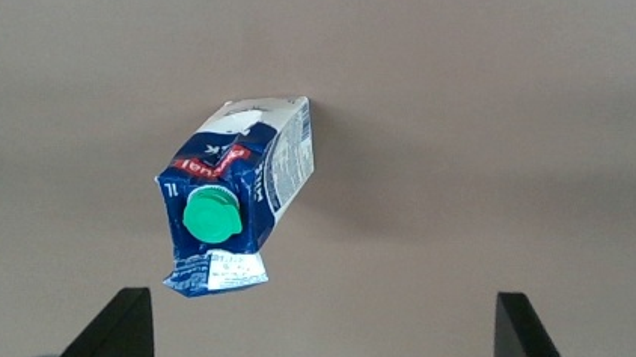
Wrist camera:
How far left/right must the TCP travel to sit in line with the green cap (meters)? Reply in plain English.
Answer: It comes to 0.077 m to the left.
What is the remaining forward travel for the fingers to reach the green cap (meters)? Reply in plain English.
Answer: Roughly 0.169 m ahead of the tips.
